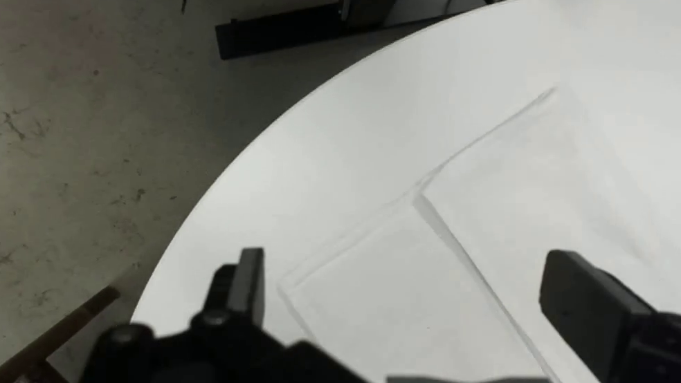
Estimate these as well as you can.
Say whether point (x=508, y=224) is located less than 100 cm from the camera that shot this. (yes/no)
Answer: Yes
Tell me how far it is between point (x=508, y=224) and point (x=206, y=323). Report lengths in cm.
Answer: Roughly 36.1 cm.
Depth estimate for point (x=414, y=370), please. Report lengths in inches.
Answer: About 17.0 in from the camera.
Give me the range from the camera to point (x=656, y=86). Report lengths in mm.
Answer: I'd say 429 mm.
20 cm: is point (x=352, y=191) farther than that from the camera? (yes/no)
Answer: Yes
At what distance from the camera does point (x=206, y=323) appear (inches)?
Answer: Close to 4.3 in.
